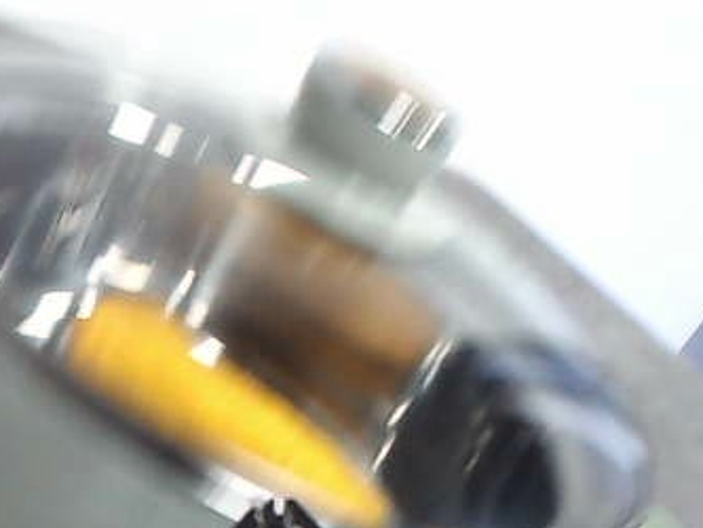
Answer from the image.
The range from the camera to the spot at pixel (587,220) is 127.5 centimetres.
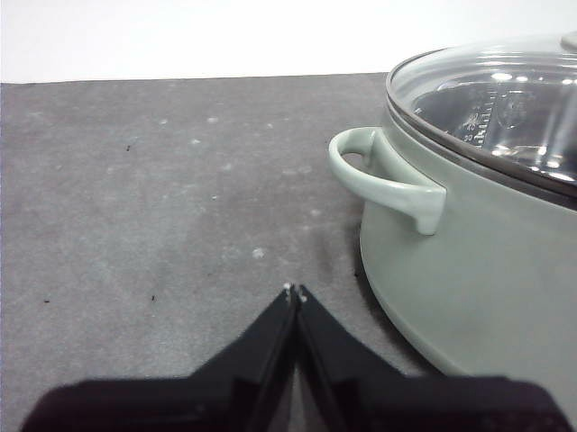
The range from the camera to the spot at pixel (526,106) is 31.3 centimetres.
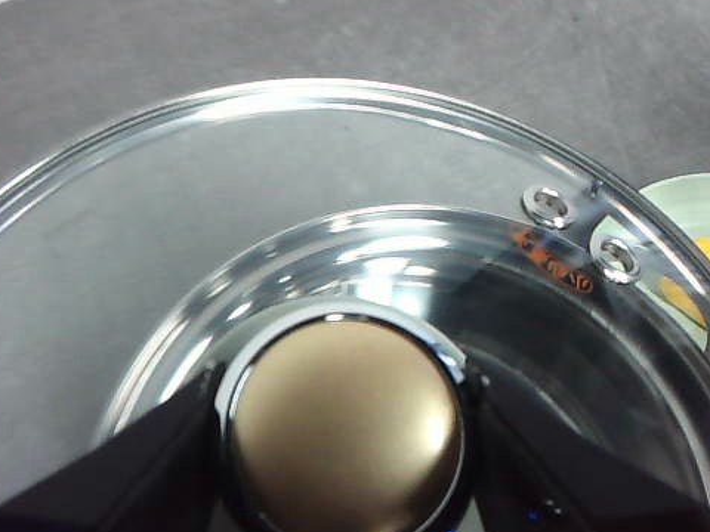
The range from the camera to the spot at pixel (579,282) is 17.2 centimetres.
